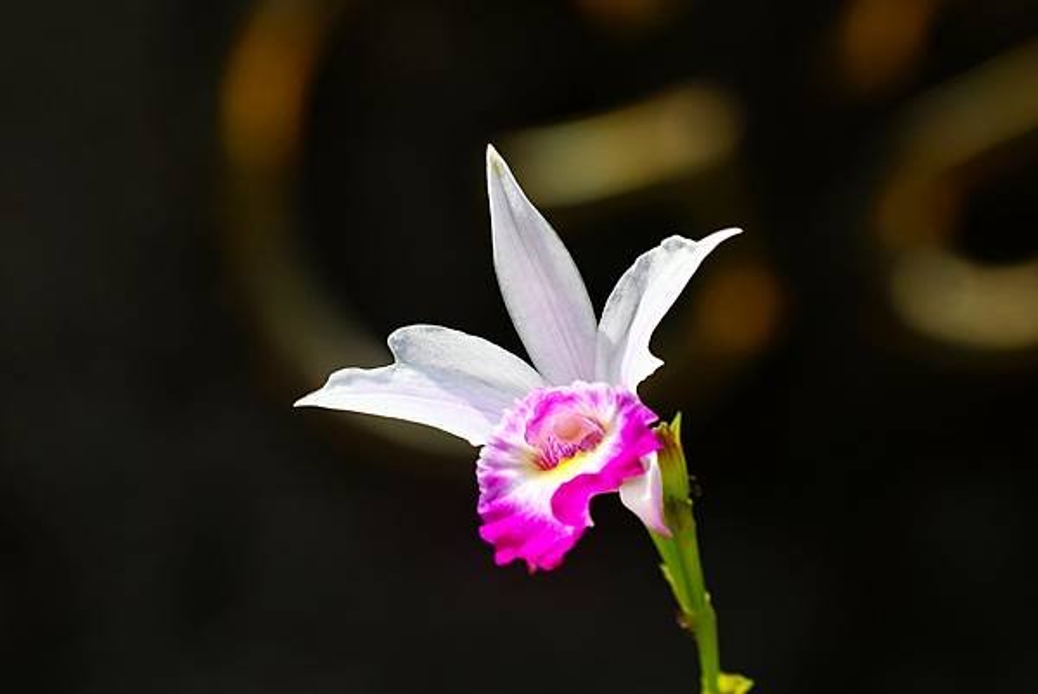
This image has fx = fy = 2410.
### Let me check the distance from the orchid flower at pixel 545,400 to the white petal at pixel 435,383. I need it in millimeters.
17 mm

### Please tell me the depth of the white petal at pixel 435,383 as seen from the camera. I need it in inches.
14 in

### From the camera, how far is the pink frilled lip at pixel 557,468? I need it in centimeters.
35 cm

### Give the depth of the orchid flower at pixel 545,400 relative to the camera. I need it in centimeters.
35 cm

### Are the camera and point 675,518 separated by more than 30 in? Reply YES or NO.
NO

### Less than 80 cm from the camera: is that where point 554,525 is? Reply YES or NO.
YES

